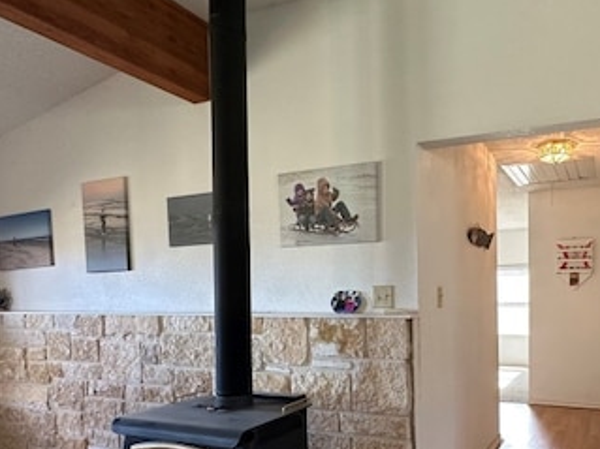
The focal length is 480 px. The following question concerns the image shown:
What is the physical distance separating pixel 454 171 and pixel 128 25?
5.76 ft

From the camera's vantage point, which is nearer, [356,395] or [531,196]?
[356,395]

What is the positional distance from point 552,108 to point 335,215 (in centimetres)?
114

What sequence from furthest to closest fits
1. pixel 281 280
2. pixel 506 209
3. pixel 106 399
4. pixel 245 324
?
pixel 506 209 > pixel 106 399 > pixel 281 280 > pixel 245 324

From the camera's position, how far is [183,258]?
10.3 ft

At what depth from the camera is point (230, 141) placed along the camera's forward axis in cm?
232

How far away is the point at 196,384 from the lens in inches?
114

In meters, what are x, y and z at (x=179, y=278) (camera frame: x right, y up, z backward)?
(-0.68, -0.36, -3.14)

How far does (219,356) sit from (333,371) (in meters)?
0.56

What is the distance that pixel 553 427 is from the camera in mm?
3774

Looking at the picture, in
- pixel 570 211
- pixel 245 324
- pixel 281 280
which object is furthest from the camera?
pixel 570 211

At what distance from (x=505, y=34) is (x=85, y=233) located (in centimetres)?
288

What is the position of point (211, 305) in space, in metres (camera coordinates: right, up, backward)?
(-0.49, -0.51, -3.03)

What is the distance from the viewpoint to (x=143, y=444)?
200cm

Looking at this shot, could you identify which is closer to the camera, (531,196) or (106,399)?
(106,399)

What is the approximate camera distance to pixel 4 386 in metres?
3.95

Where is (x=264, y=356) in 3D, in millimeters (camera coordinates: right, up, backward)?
(-175, -722, -2618)

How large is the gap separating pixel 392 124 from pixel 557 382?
12.6ft

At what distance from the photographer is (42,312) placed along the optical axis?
3761 millimetres

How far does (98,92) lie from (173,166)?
83 centimetres

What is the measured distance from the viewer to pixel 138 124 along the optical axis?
3431mm

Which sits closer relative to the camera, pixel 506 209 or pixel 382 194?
pixel 382 194

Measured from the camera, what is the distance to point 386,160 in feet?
7.93
